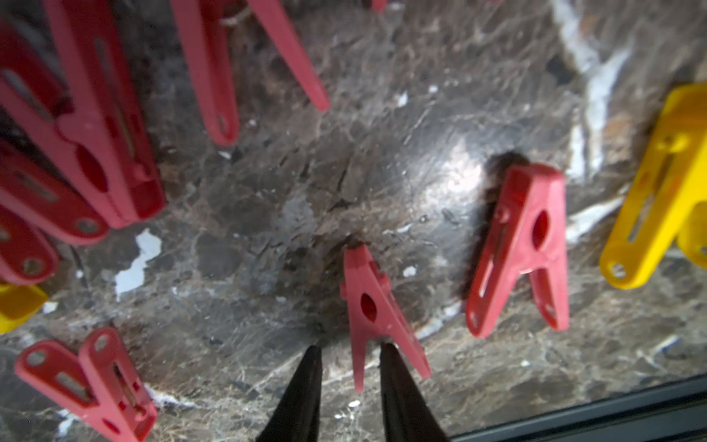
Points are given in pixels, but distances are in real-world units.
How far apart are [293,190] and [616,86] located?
0.307 ft

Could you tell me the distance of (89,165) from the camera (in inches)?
2.49

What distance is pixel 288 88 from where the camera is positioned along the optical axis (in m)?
0.066

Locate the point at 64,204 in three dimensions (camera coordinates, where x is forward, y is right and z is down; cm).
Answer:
(7.2, -8.2, -0.3)

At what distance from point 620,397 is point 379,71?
173mm

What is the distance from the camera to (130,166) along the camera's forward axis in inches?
2.53

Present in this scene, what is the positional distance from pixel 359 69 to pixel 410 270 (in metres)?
0.062

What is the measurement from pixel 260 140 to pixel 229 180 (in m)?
0.016

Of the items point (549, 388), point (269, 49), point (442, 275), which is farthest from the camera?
point (549, 388)

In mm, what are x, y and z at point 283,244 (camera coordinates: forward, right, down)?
(84, -22, 10)

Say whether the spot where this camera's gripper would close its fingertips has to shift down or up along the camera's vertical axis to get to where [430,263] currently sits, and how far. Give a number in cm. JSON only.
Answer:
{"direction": "up", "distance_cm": 3.4}

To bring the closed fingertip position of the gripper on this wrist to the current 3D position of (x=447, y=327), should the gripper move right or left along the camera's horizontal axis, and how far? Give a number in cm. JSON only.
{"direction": "right", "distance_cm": 4.0}

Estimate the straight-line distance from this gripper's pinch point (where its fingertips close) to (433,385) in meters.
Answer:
0.047

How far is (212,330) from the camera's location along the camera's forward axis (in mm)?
98

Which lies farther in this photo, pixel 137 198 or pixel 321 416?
pixel 321 416

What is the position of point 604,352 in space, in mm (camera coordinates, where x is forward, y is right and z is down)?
(104, 108, 54)

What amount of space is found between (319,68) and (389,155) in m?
0.029

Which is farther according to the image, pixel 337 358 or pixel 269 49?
pixel 337 358

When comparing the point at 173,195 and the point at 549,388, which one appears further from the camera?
the point at 549,388

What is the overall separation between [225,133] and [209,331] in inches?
2.95

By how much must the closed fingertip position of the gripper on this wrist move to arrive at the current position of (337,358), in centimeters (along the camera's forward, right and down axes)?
(0.9, -0.4, 0.6)

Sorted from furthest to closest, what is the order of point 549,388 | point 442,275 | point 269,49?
point 549,388
point 442,275
point 269,49

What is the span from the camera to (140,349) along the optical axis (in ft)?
0.334

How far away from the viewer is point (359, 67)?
0.212 feet

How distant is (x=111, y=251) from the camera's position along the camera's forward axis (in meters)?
0.084

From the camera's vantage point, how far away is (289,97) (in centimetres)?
6.7

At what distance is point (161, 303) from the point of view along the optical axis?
0.305ft
